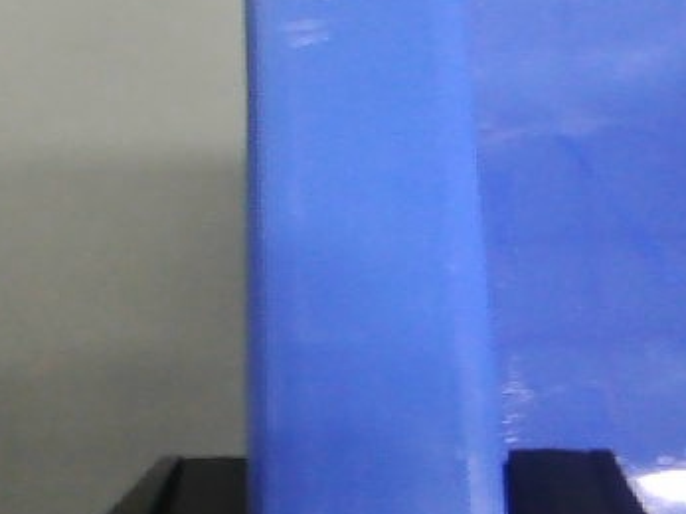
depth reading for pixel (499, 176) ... 294 mm
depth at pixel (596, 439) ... 259 mm
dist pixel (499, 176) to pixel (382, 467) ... 226 mm
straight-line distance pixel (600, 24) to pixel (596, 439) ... 122 mm
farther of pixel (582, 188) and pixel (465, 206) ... pixel (582, 188)
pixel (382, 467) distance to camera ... 76 mm
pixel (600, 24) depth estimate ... 289 mm
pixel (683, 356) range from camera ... 258 mm
